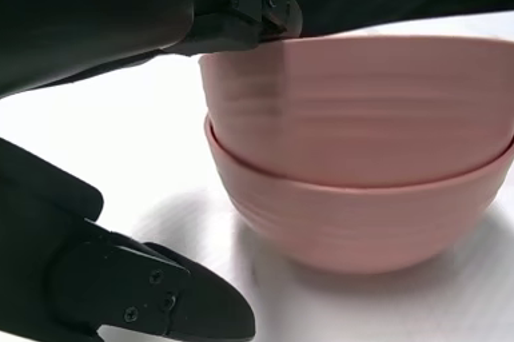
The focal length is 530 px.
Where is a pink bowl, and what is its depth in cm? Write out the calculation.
Position in the image: (370, 110)
Opposite edges: (369, 36), (369, 186)
Size in the image = 186 − 36 = 150 px
Real size ≈ 4.6 cm
Distance from the camera = focal length × real size / size in the image = 530 × 4.6 / 150 = 16.3 cm
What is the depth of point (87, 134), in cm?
35.0
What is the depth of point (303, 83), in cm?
15.5
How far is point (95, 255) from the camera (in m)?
0.101
